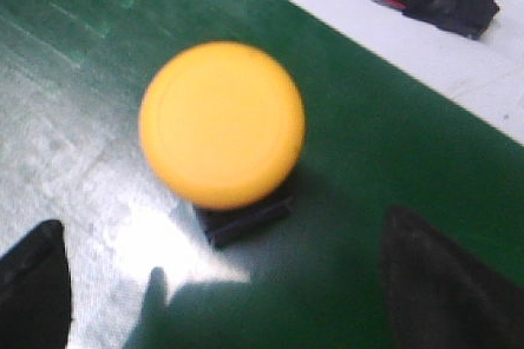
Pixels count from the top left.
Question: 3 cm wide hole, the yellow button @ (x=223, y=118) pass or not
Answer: No.

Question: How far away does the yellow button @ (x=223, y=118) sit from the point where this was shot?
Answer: Around 13.9 cm.

